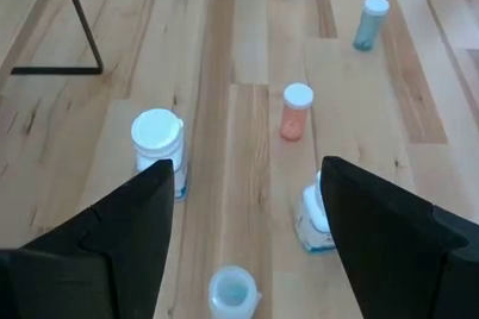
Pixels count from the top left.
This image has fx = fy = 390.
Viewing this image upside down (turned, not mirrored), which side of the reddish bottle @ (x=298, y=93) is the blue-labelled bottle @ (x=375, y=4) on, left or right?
left
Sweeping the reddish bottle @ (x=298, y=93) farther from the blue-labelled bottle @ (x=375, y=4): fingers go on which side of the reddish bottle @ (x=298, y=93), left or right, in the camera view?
right
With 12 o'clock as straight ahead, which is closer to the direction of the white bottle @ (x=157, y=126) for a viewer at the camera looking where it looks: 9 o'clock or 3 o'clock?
9 o'clock
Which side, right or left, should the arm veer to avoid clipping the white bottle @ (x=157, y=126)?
right
